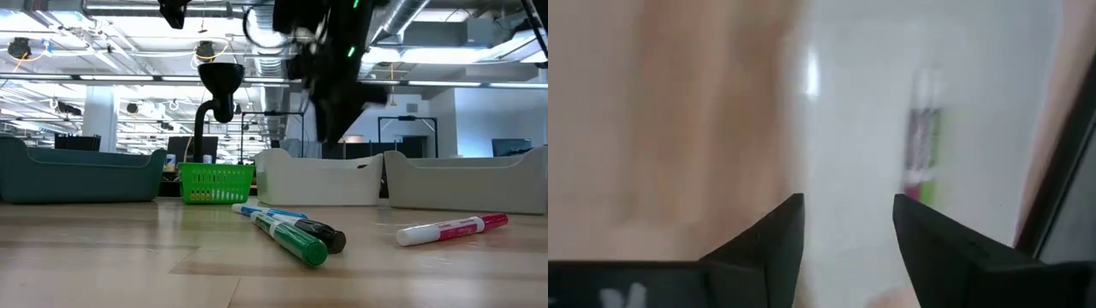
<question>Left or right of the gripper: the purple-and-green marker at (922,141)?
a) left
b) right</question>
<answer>b)</answer>
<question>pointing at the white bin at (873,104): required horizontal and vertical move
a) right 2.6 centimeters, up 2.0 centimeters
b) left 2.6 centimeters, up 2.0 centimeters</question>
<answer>a)</answer>
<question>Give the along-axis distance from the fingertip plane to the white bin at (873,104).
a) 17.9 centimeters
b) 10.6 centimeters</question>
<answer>b)</answer>
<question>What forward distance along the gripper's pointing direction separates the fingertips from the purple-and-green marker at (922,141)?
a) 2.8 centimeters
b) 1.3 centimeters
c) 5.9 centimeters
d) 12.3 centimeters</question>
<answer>d)</answer>
